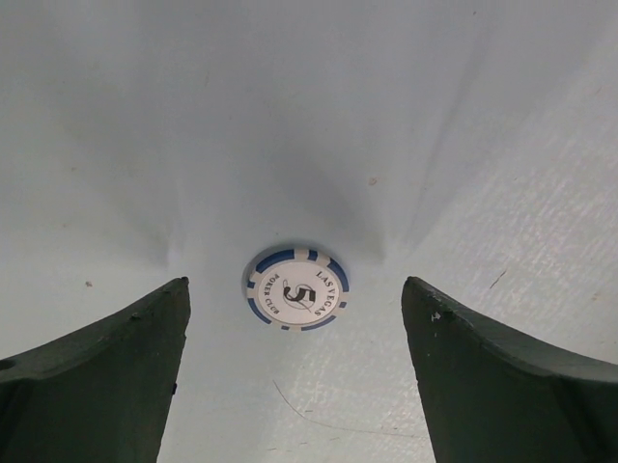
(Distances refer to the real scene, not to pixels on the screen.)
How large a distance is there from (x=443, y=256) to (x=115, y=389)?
12.0cm

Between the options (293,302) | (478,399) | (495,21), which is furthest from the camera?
(293,302)

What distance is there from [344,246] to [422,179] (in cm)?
3.7

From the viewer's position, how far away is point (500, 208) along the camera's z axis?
0.149 metres

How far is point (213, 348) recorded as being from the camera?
18.2 centimetres

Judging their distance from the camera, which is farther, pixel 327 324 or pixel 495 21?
pixel 327 324

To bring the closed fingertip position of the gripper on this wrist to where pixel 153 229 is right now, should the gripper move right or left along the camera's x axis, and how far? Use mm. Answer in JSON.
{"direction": "left", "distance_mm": 51}

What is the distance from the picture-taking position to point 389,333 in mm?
180

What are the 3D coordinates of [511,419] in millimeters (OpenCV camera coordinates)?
(35, 33, 73)

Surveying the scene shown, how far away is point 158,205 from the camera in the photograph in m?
0.143

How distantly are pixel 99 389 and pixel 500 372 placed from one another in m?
0.077

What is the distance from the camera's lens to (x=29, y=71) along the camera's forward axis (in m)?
0.117

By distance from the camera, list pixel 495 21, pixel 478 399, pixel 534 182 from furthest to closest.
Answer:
pixel 534 182
pixel 495 21
pixel 478 399

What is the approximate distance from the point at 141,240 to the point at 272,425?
0.407ft

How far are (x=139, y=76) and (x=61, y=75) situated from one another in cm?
2.3

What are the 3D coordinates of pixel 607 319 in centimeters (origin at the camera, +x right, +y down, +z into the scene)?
(12.9, 3.8, 18.1)

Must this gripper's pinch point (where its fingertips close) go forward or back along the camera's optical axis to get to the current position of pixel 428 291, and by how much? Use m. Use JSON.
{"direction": "back", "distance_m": 0.027}

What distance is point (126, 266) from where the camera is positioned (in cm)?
15.6

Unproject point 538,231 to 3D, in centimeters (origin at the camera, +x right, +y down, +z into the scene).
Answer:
(8.4, 0.0, 15.4)

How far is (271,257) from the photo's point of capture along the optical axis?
0.508 feet

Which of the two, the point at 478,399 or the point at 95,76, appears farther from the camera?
the point at 95,76

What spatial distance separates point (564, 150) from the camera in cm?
13.7

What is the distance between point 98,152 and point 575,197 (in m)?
0.162

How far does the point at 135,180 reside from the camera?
0.451ft

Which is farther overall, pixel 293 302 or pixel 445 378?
pixel 293 302

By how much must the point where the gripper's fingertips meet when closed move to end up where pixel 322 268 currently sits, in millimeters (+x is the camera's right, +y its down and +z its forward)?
(10, -5, 8)

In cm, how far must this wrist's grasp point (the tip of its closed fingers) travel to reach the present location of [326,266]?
1.5
